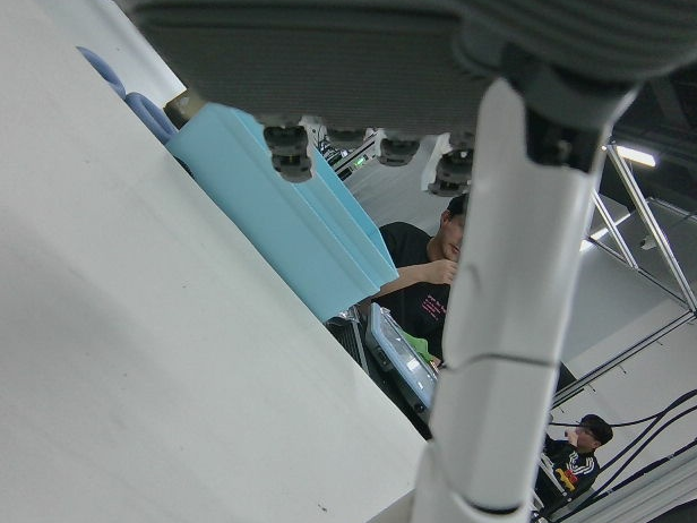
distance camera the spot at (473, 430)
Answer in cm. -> around 8.5 centimeters
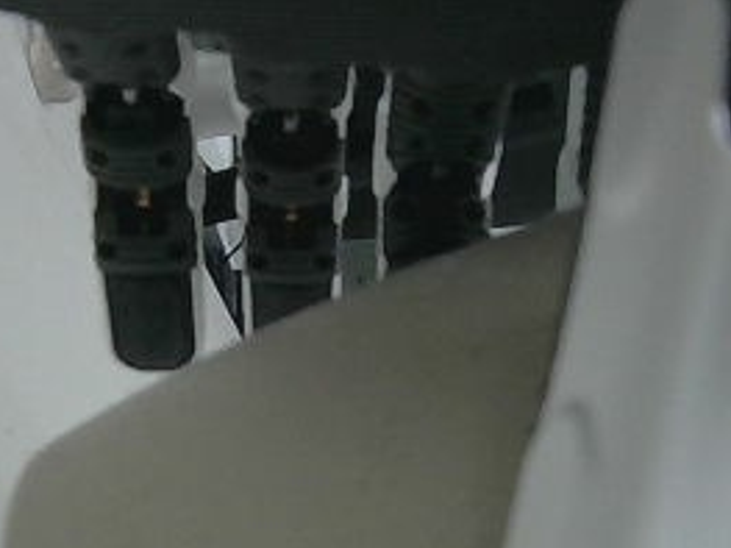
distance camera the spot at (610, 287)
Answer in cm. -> around 8.2 centimeters
